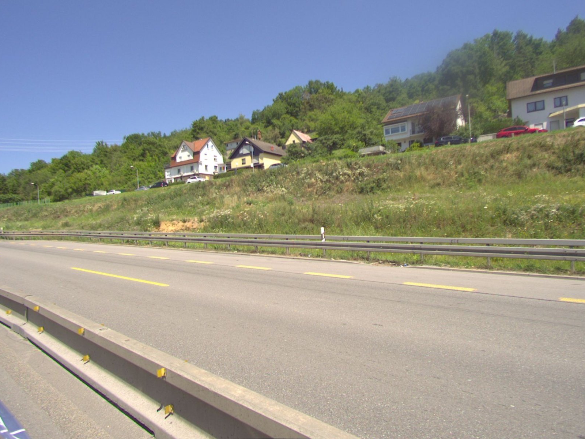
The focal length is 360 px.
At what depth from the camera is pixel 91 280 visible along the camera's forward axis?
9.82 meters

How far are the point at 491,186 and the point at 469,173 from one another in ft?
9.18

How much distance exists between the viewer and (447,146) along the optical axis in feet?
135

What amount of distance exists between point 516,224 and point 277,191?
28.5m

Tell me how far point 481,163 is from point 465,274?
26864 millimetres

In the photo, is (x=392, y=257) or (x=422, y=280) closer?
(x=422, y=280)

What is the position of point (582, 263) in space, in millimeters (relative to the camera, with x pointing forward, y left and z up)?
(11503, -8831, -1315)

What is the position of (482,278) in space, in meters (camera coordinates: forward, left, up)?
(9.51, -4.82, -1.47)

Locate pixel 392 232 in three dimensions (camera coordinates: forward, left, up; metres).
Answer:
(17.56, -4.75, -0.58)

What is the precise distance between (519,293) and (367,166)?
3294cm

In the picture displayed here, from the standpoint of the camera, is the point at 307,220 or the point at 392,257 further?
the point at 307,220

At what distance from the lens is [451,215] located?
1654 centimetres

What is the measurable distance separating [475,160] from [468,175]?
2.59 metres

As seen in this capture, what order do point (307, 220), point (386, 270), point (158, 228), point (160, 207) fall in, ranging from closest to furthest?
point (386, 270) → point (307, 220) → point (158, 228) → point (160, 207)

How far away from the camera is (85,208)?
68.2 metres

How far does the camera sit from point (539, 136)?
33738mm

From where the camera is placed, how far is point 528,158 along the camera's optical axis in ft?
103

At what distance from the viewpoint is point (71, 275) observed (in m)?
10.8

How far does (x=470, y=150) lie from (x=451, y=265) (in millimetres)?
27344

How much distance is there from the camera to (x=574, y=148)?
30.6 meters

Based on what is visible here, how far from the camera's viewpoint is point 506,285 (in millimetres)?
8397

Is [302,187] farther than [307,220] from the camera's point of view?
Yes

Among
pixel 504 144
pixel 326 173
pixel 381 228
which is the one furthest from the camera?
pixel 326 173
